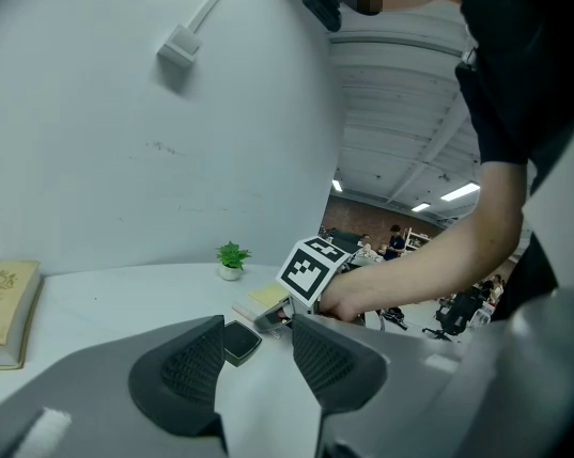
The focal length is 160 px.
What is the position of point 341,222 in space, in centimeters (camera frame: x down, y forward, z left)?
(-20.4, 490.5, -166.6)

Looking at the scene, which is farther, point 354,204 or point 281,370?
point 354,204

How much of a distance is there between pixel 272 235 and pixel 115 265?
0.773m

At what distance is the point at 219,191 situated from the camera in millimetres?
523

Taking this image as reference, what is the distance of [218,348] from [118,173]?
0.413 meters

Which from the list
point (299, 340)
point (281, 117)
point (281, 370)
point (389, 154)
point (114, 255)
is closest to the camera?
point (299, 340)

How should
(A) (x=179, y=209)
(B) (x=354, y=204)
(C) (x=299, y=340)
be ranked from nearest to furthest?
(C) (x=299, y=340) → (A) (x=179, y=209) → (B) (x=354, y=204)

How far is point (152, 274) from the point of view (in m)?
0.309

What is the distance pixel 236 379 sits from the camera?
162 mm

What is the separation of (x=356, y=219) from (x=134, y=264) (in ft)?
17.013

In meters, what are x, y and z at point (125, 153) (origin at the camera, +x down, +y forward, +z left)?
(-0.179, 0.234, 0.346)

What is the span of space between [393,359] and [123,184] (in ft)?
1.564

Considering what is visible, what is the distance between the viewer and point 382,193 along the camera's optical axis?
16.610ft

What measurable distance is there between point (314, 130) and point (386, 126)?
1.804 meters

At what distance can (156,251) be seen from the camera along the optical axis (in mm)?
361

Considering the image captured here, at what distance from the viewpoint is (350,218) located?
485.9 centimetres

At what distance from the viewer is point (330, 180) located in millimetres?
1903

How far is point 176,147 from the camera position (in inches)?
13.57

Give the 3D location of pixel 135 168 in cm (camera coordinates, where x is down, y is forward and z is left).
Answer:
(-15.0, 26.4, 34.2)

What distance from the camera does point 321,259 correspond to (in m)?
0.204

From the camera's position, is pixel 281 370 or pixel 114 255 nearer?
pixel 281 370

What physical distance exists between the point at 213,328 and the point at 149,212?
411mm

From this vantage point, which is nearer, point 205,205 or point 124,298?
point 124,298
